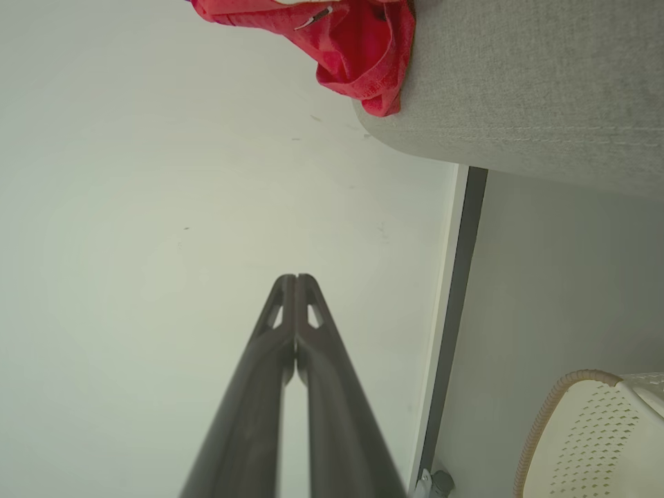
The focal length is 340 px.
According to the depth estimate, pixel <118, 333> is 66.8 centimetres from the camera.
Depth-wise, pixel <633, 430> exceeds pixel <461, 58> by 18.6 centimetres.
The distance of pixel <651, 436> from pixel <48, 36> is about 100.1 centimetres.
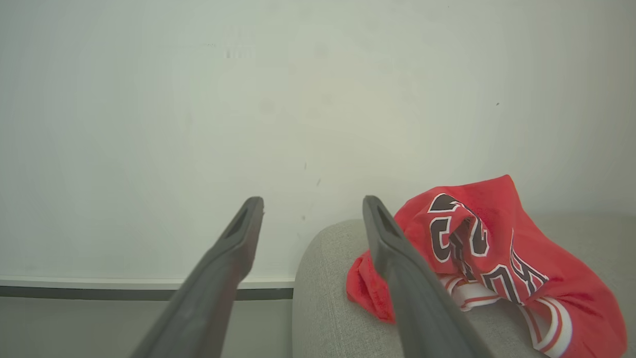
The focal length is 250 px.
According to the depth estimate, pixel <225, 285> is 7.4 centimetres from the camera.
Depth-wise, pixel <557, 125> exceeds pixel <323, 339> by 29.4 centimetres.
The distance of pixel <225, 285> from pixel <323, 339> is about 24.4 centimetres.
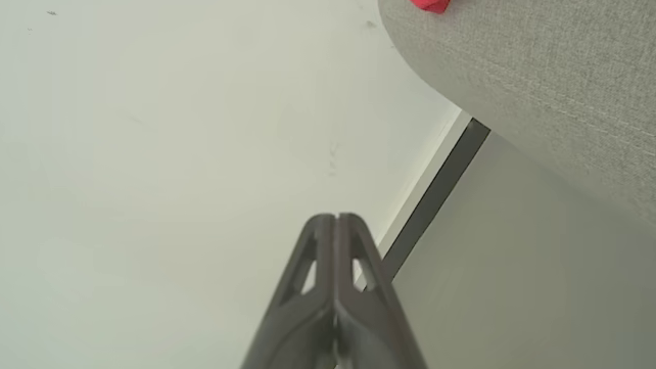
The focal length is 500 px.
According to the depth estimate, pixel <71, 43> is 59.5 centimetres from the camera.
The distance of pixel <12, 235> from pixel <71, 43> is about 28.4 centimetres.
